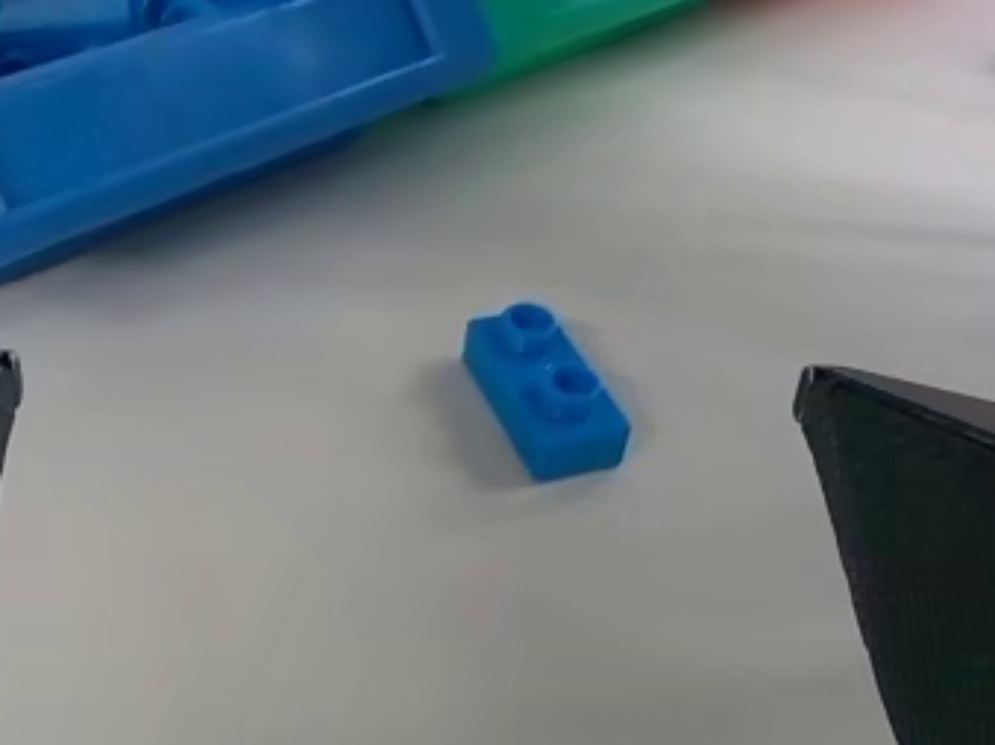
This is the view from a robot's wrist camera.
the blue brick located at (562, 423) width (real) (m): 0.017
